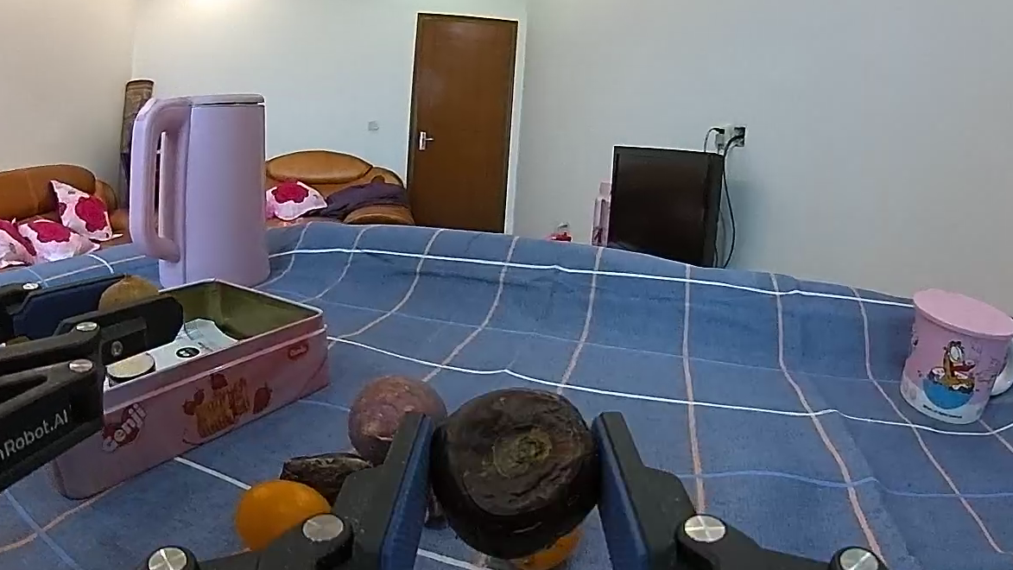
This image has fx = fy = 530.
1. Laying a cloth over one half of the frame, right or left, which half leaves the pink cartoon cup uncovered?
Left
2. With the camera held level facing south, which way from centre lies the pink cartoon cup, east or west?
West
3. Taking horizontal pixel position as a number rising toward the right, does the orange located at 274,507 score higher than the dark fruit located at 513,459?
No
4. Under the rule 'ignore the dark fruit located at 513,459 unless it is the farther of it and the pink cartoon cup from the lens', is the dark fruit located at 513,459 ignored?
Yes
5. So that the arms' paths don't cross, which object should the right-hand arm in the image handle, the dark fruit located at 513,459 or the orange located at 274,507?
The dark fruit
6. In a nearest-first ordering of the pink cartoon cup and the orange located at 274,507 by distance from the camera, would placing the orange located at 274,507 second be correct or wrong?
Wrong
